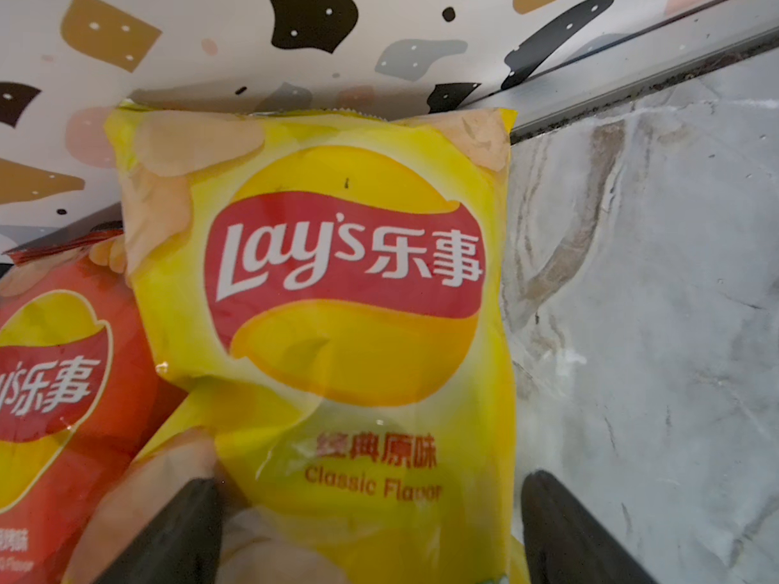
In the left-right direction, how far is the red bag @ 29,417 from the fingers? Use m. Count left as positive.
0.128
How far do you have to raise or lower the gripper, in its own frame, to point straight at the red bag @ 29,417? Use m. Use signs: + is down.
0.038
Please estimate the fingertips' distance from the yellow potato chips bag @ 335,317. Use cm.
3.6
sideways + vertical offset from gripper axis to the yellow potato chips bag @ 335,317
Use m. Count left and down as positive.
0.009, -0.027
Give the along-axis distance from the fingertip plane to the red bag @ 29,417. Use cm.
5.4
